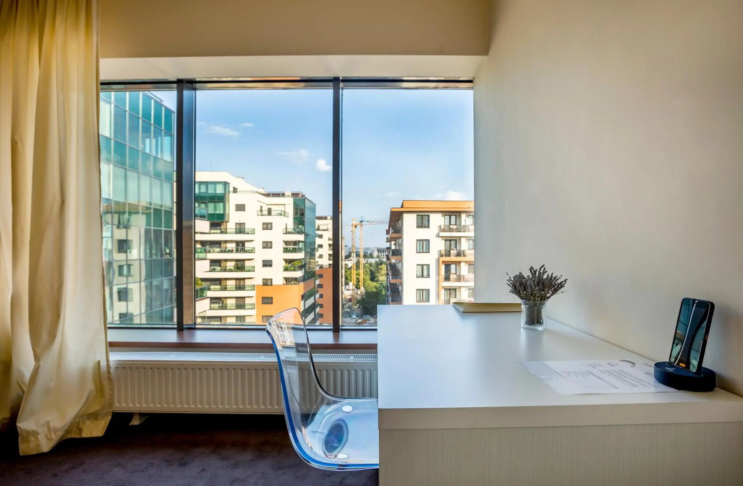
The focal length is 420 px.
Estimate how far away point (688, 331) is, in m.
0.855
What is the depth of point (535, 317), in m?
1.422
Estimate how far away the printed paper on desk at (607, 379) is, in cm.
91.5
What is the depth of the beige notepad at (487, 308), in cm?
175.4
